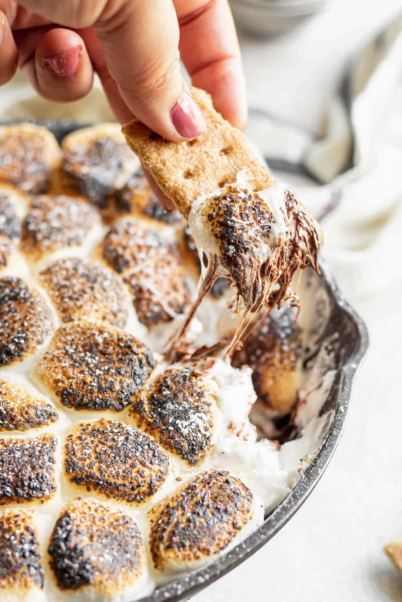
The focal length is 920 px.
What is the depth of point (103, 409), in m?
0.269
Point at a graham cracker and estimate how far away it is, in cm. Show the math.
Location: (198, 158)
Edges: (130, 147), (273, 180)
Apparent size = sqrt((273 - 130)^2 + (180 - 147)^2) = 147 px
Real size: about 4.4 cm
Distance from the camera = focal length * real size / apparent size = 920 * 4.4 / 147 = 27.5 cm
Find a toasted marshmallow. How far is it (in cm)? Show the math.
Location: (255, 240)
Edges: (193, 202), (315, 267)
Apparent size = sqrt((315 - 193)^2 + (267 - 202)^2) = 138 px
Real size: about 3.9 cm
Distance from the camera = focal length * real size / apparent size = 920 * 3.9 / 138 = 26.0 cm
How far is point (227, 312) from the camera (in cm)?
30.9
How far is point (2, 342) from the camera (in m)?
0.279
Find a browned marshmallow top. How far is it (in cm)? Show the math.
Location: (95, 366)
Edges: (39, 364), (152, 369)
Apparent size = sqrt((152 - 39)^2 + (369 - 364)^2) = 113 px
Real size: about 3.4 cm
Distance from the camera = focal length * real size / apparent size = 920 * 3.4 / 113 = 27.7 cm
